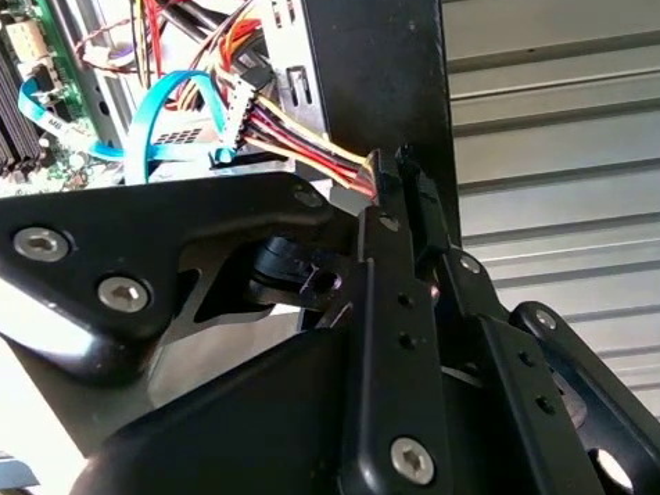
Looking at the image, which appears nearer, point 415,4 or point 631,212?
point 415,4

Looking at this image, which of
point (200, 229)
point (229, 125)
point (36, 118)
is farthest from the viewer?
point (36, 118)

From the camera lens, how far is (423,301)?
9.8 cm

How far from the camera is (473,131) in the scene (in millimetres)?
334

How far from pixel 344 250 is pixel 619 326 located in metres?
0.363

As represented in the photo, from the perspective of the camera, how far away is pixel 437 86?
150mm

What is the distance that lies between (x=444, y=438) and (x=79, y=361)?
0.047 metres

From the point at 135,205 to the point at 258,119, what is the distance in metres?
0.077

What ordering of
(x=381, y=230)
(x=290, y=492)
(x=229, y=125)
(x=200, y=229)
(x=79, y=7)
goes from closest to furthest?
(x=290, y=492) → (x=200, y=229) → (x=381, y=230) → (x=229, y=125) → (x=79, y=7)

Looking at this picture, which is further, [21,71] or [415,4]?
[21,71]

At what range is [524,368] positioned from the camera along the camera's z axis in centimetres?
9.3

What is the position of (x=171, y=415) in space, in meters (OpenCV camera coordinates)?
(-0.019, 0.020, 0.065)

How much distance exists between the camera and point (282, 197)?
0.370 ft

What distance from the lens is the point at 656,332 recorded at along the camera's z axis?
0.409 metres

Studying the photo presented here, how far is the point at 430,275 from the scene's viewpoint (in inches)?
5.10

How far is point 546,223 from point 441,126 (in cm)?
24.0

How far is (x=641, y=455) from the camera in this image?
9.5 centimetres

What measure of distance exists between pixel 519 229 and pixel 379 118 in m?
0.243

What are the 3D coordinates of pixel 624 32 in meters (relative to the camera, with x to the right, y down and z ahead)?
(0.168, -0.123, 0.301)

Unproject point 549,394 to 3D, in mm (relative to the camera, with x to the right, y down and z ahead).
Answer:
(36, 24, 90)

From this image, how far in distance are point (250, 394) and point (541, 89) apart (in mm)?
304

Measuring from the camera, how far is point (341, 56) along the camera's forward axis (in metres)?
0.147

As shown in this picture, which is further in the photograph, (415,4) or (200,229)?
(415,4)
